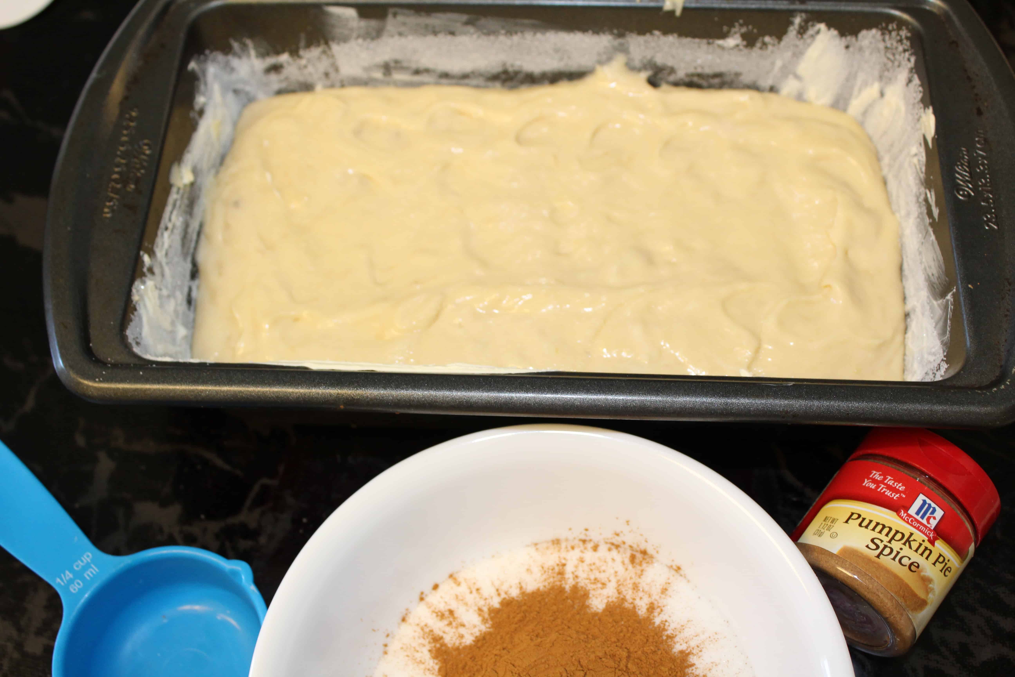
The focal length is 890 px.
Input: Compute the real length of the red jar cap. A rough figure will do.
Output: about 4 centimeters
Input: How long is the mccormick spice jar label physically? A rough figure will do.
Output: about 5 centimeters
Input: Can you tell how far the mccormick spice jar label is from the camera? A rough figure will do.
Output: about 26 centimeters
